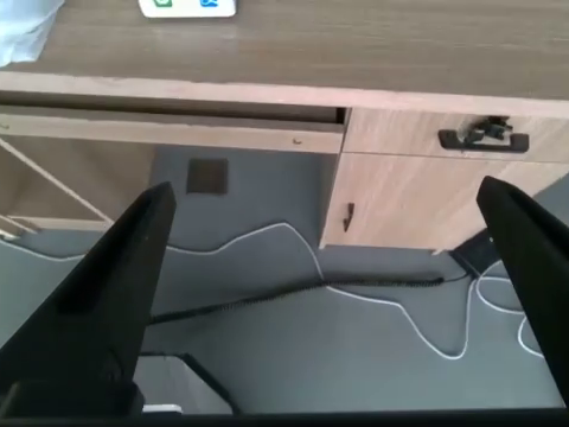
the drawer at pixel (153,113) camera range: 19.2 in
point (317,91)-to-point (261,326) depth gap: 24.9 in
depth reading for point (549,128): 17.0 in
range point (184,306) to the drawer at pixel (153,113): 26.1 in
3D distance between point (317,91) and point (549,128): 10.9 in
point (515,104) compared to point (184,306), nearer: Point (515,104)
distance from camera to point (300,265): 42.0 in
